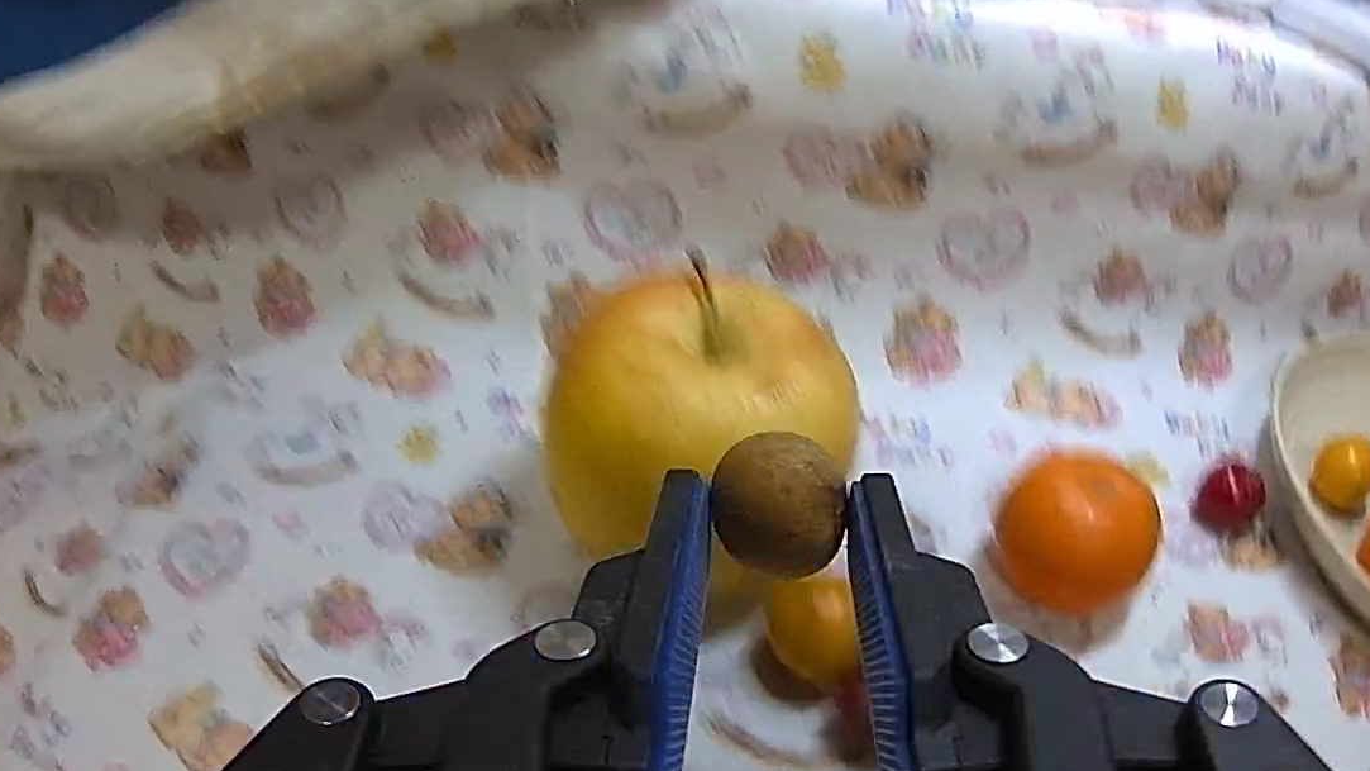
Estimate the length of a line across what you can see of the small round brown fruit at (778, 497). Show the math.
Physical size ≈ 2.5 cm
Edges: (778, 432), (778, 581)
Size in the image = 581 - 432 = 149 px
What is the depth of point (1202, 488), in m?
0.237
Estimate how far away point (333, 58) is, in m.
0.198
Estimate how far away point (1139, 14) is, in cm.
25.6
